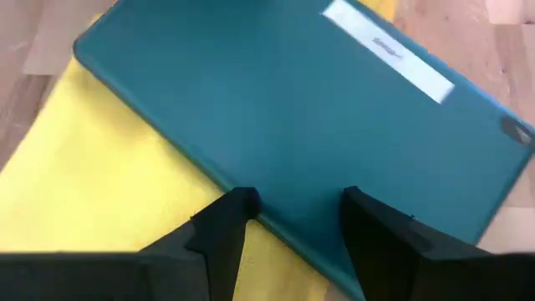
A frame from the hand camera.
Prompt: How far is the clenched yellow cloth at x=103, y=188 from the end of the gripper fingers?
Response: 88 millimetres

